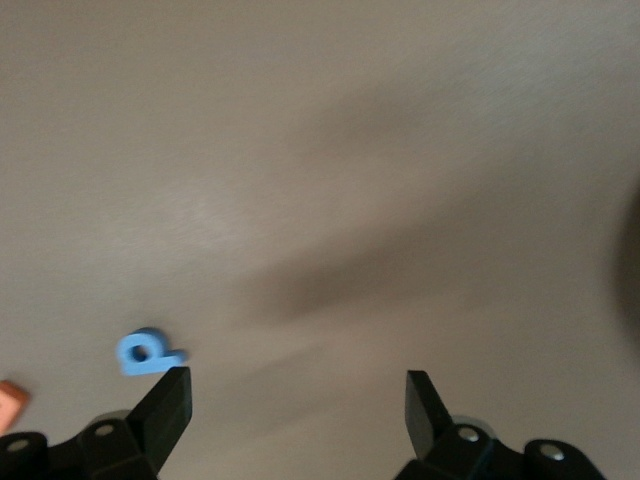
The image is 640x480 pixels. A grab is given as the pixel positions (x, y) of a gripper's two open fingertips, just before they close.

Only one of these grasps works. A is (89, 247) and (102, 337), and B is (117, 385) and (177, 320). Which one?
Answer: B

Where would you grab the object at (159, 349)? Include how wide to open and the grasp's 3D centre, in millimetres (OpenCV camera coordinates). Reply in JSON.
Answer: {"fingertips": [[148, 310], [160, 385]], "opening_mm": 47, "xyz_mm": [-99, 61, 225]}

